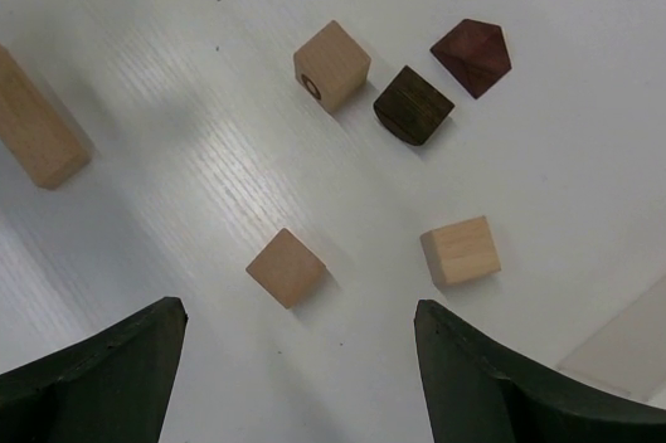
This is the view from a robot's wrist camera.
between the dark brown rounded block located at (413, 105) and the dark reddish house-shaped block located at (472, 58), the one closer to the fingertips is the dark brown rounded block.
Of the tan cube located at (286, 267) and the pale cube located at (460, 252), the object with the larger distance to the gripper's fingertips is the pale cube.
